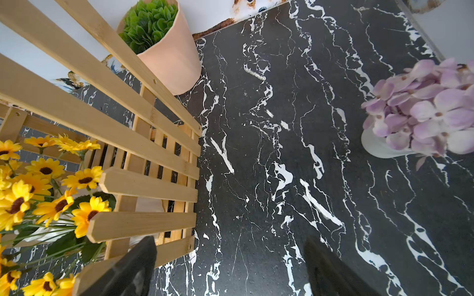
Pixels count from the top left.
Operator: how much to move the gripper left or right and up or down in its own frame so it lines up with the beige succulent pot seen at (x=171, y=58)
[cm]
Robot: 10.4 cm to the left, 9.3 cm up
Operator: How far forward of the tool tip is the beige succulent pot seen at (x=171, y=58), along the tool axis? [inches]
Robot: Around 10.3 in
